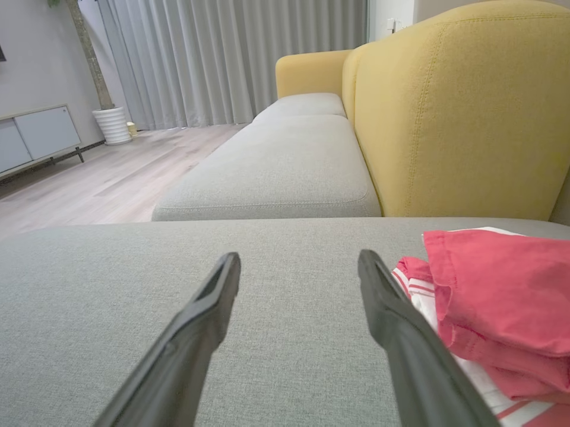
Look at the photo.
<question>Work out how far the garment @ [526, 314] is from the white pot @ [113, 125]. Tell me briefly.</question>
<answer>About 3.84m.</answer>
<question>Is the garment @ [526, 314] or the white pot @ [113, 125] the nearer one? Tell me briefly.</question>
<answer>The garment is closer.</answer>
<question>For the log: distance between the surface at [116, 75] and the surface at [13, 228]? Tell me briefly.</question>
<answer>About 2.92m, straight-line.</answer>
